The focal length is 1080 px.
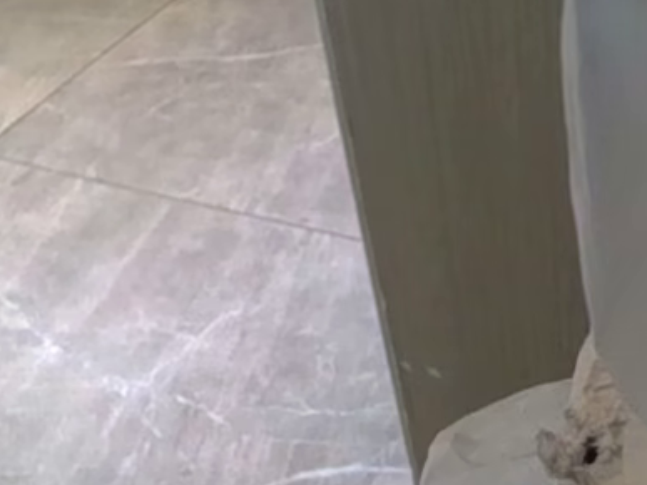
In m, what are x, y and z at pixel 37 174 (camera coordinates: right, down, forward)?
(-0.325, -0.074, 1.437)

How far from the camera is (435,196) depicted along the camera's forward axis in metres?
0.497

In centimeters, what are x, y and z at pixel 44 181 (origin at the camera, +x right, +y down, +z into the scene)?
(-31.5, -6.6, 142.2)

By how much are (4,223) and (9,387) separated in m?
0.274

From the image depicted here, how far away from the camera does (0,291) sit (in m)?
1.270

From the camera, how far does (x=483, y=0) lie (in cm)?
42.7

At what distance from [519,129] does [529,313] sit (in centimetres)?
10.1

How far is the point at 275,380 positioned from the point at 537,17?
0.719 meters

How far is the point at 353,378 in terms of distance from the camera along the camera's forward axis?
107.4cm

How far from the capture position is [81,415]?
1101 millimetres

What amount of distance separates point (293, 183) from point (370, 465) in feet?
1.493

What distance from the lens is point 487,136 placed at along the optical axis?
0.464 metres

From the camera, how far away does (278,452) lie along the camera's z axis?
1.016m

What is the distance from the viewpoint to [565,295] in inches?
19.60

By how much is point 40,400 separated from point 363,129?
0.720 metres

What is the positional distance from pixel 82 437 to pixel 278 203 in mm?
373

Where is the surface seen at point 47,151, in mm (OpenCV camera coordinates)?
(-321, -105, 1475)

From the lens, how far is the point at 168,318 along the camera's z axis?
119.1cm
